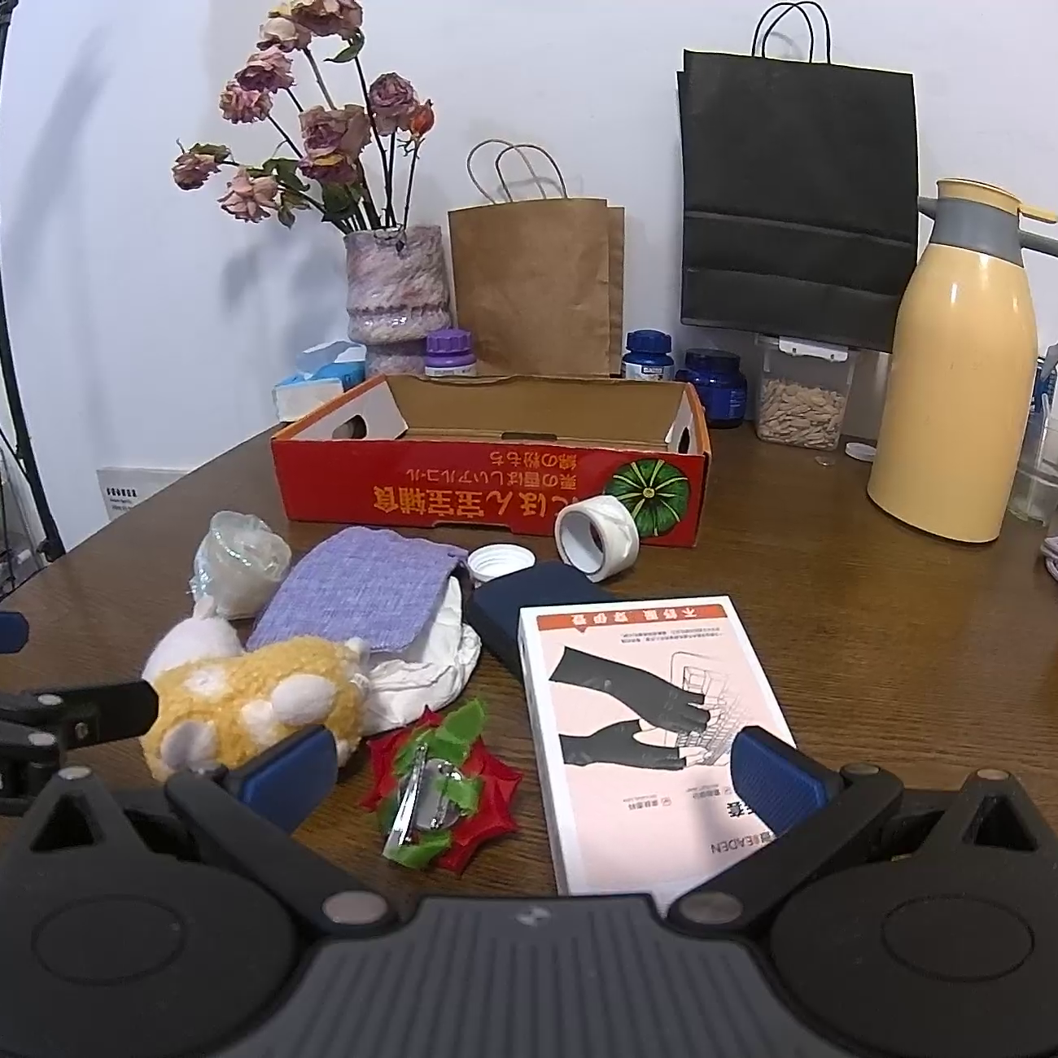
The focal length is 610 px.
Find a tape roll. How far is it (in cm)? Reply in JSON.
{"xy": [590, 519], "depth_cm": 35.6}
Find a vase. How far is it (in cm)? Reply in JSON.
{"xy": [395, 269], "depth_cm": 63.2}
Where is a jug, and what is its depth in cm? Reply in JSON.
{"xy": [961, 380], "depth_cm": 37.3}
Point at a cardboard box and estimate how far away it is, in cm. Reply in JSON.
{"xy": [404, 449], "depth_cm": 41.3}
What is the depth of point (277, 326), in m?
0.843
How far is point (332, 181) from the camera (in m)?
0.537
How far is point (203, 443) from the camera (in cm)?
100.6
